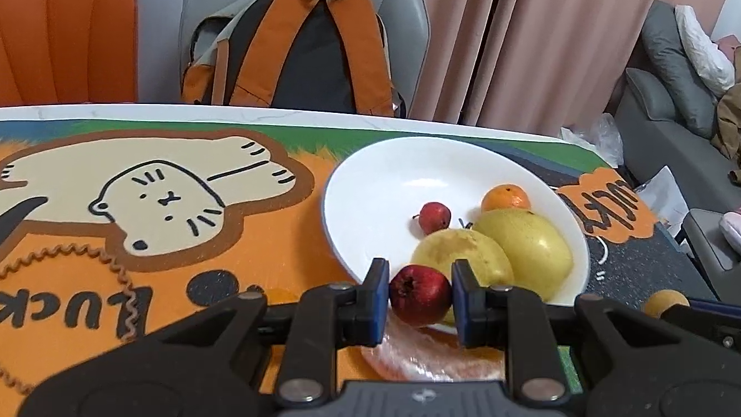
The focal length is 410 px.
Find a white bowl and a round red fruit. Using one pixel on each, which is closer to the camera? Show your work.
White bowl: pixel (370, 189), depth ≈ 33.4 cm
Round red fruit: pixel (420, 294), depth ≈ 12.1 cm
Compare the depths: 12.1 < 33.4
Closer to the camera: round red fruit
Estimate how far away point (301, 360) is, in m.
0.068
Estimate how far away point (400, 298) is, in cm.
12.2
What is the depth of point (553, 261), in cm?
26.5
